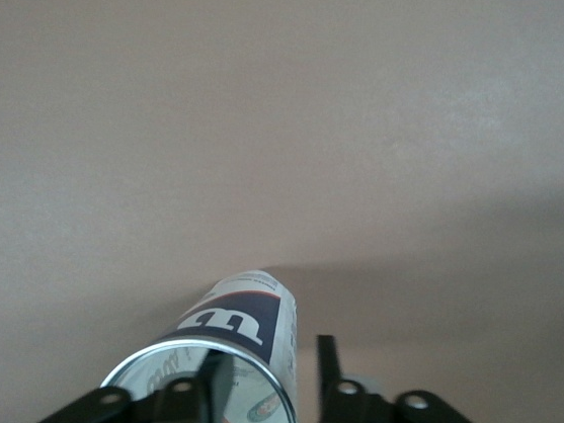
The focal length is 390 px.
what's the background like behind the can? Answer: a plain greyish-beige surface
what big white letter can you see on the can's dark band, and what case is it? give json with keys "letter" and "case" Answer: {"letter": "m", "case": "lower"}
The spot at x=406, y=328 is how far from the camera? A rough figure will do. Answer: About 34 centimetres
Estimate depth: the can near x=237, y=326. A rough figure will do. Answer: About 16 centimetres
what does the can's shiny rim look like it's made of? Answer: metal
